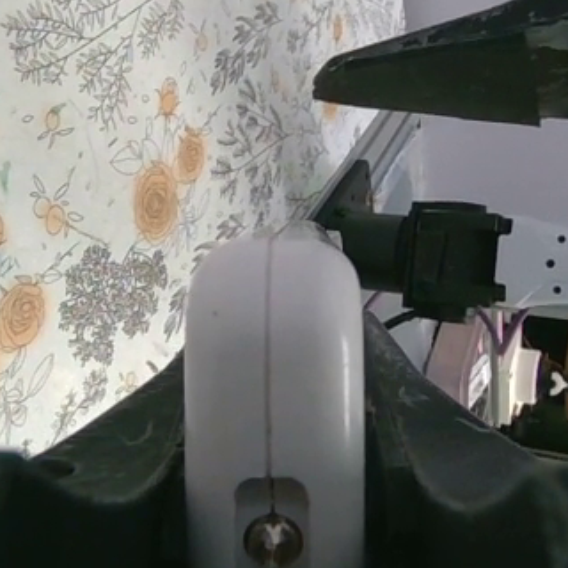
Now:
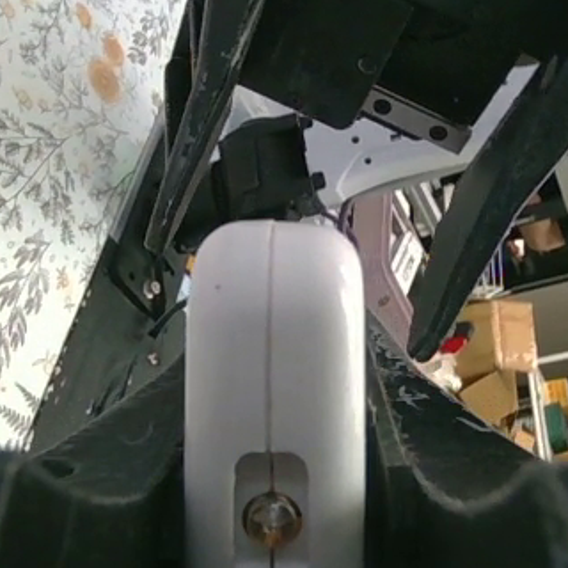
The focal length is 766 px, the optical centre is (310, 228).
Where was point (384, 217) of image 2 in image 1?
[488, 332]
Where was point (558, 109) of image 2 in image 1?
moved
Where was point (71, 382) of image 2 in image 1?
hidden
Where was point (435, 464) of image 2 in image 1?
on the gripper
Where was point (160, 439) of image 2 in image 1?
on the gripper
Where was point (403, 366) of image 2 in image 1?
on the gripper
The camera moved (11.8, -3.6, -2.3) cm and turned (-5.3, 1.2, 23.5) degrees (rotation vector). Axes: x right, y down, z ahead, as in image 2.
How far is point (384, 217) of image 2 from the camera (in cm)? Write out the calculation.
Match in image 1: (488, 332)
Lens distortion: small
Without the rotation = (488, 332) rotated by (5.3, -1.2, -23.5) degrees = (483, 187)
Disparity in x = 483 - 384 = 99 px
Pixels from centre = 483 - 310 = 173 px
Depth = (focal length * move right - pixels from centre * move ahead) / disparity = (766 * 11.8 - 173 * (-2.3)) / 99 = (9038.8 - (-397.9)) / 99 = 9436.7 / 99 = 95.3 cm
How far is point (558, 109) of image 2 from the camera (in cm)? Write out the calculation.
Match in image 1: it moved, so can't triangulate
Estimated depth ≈ 19.0 cm
